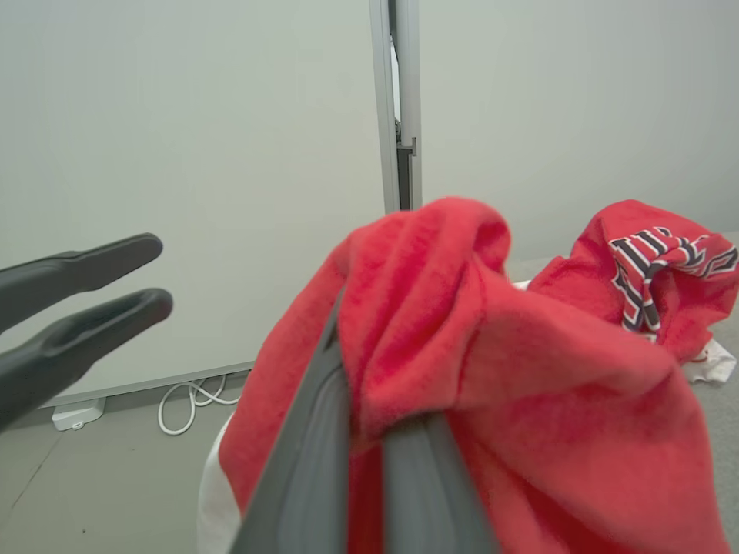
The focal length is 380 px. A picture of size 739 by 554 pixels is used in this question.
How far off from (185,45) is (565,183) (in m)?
0.744

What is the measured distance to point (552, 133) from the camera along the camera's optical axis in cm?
73.1

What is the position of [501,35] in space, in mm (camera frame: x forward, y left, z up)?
(638, -226, 417)

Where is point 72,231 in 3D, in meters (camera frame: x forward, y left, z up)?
(0.653, 0.526, 0.080)

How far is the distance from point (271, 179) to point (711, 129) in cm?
93.4

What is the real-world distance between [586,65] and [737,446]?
2.281ft

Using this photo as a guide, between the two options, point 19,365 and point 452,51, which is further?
point 452,51

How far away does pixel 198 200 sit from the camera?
0.672 metres

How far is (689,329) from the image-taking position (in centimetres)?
25.1

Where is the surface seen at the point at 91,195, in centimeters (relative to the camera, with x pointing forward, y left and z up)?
(63.5, 47.7, 14.1)

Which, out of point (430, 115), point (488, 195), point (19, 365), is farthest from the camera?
point (488, 195)

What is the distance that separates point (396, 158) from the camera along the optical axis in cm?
71.1

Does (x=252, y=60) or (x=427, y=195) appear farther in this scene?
(x=427, y=195)

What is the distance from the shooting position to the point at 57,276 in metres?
0.125

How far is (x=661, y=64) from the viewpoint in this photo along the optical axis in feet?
2.298

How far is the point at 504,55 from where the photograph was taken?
2.147 feet

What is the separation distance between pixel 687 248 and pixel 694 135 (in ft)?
2.539

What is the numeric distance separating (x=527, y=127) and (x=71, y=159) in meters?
0.808

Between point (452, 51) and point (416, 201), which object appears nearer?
point (452, 51)

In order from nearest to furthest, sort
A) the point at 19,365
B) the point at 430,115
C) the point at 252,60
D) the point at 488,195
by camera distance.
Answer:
the point at 19,365 < the point at 252,60 < the point at 430,115 < the point at 488,195

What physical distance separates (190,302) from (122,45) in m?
0.450

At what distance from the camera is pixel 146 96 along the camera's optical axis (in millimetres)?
589

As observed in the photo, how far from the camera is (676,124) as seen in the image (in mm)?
764
